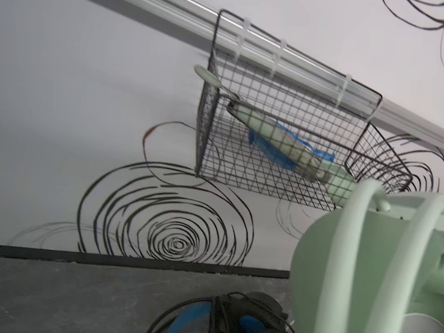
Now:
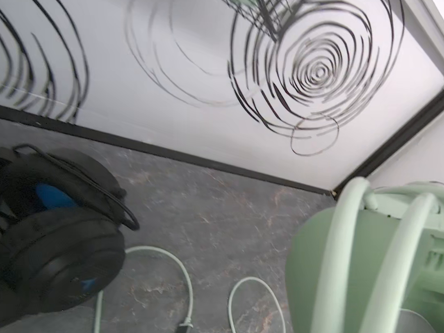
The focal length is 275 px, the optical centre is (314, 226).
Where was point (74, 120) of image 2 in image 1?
[242, 263]
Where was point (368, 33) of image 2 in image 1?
[429, 172]
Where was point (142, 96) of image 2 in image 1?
[279, 242]
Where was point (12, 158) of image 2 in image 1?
[230, 301]
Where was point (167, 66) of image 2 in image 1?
[296, 223]
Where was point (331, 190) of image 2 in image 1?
hidden
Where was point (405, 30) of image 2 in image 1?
out of view
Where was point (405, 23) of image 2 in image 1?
out of view
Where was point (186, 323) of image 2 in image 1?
out of view
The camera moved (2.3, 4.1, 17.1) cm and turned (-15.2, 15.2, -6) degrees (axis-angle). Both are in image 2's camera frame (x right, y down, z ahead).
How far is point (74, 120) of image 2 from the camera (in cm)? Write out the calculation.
In image 1: (242, 263)
Lens distortion: small, but non-square pixels can throw off triangulation
Estimated depth: about 41.8 cm
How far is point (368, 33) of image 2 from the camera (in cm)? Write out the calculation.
In image 1: (429, 172)
Lens distortion: small, but non-square pixels can throw off triangulation
Estimated depth: about 47.3 cm
